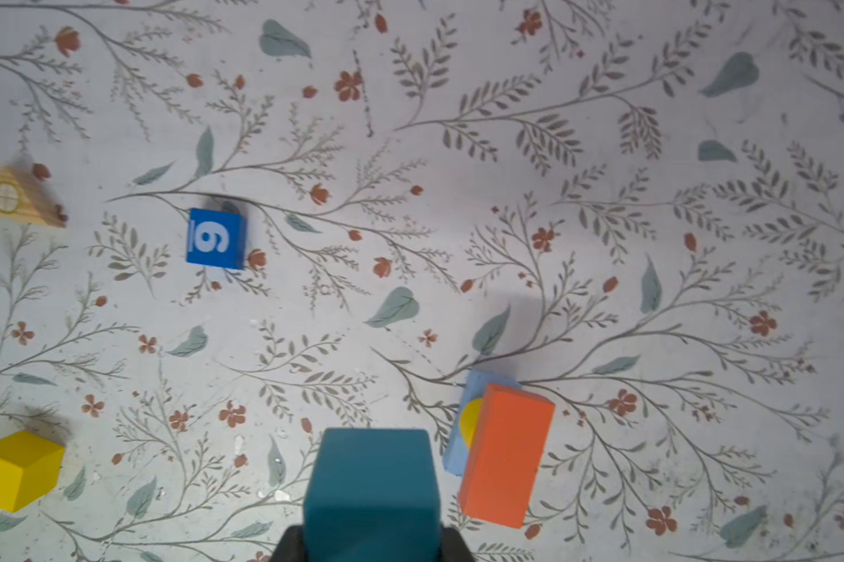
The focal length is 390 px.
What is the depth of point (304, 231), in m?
0.24
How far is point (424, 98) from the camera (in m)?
0.23
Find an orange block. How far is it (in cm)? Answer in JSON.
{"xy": [505, 454], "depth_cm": 18.1}
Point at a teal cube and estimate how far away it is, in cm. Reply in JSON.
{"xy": [372, 507], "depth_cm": 8.2}
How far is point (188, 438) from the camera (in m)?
0.25
